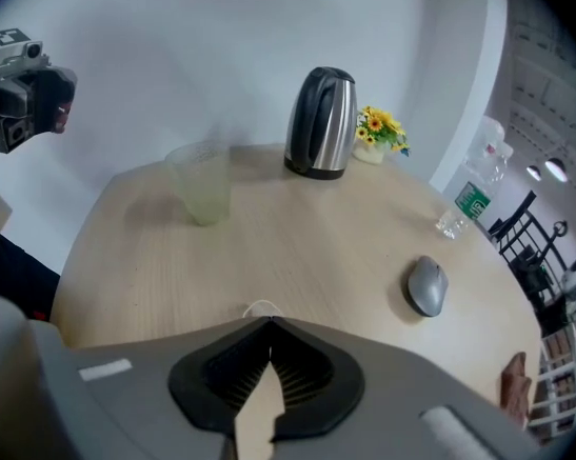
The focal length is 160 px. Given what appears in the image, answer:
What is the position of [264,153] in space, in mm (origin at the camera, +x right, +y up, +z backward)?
(-62, 217, -424)

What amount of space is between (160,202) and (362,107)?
0.754 m

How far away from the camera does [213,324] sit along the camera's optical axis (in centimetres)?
12.5

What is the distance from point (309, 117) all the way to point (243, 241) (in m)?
0.207

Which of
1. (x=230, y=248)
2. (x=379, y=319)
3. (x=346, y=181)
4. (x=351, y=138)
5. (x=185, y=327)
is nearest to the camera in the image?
(x=185, y=327)

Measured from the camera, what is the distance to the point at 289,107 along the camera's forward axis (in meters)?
0.441

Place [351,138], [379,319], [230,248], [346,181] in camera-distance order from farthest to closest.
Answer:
[346,181] > [351,138] > [230,248] > [379,319]

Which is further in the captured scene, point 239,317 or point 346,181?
point 346,181

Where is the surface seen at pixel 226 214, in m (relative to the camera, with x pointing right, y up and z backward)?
(-0.090, 0.024, -0.223)

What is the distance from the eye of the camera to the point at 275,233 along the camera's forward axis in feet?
0.711

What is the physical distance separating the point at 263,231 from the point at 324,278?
10.2 cm

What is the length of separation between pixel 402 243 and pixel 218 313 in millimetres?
284

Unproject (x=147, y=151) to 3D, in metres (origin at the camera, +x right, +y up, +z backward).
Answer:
(-0.388, 0.234, -0.330)

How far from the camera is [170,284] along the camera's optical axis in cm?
14.3

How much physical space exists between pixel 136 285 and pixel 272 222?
0.647ft

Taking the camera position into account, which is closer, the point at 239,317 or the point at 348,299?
the point at 239,317

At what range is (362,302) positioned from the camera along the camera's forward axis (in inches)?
6.32

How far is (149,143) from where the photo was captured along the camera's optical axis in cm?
32.0

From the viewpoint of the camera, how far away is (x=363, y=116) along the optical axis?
0.413 meters

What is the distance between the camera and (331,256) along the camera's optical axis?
201mm

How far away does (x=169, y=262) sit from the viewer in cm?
16.2

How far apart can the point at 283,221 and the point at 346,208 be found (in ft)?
0.401

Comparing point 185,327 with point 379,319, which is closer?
point 185,327
